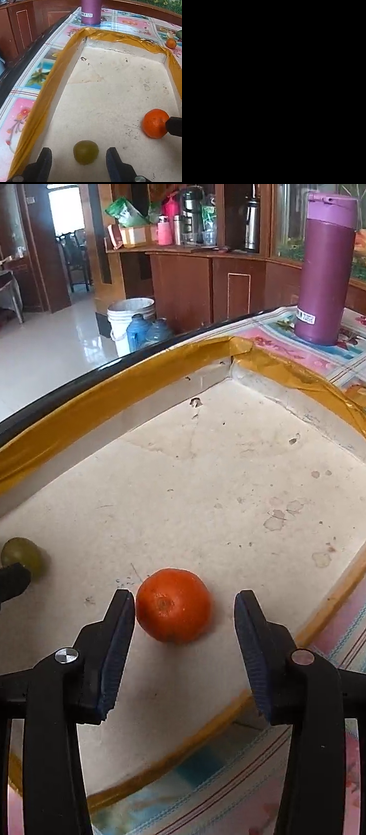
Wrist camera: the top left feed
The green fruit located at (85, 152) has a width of 26 mm.
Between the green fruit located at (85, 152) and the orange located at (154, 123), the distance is 82 mm.
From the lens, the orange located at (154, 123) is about 147 mm away.
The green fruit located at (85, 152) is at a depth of 138 mm.
